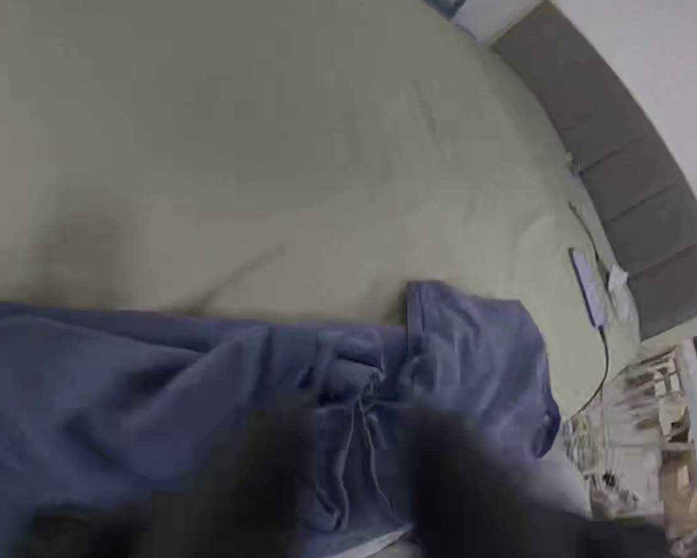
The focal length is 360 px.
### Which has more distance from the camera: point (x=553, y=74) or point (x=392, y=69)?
Point (x=553, y=74)

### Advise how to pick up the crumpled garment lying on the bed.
Pinch a fold and lift gently

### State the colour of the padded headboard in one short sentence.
The headboard is grey.

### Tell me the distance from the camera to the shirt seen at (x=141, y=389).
About 13.7 cm

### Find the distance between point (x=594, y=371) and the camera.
About 52.5 cm

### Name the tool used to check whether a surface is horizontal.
A spirit level

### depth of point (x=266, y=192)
About 25.0 cm

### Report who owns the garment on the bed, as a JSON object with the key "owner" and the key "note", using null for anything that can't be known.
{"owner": null, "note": "The photo doesn't show who owns the garment."}

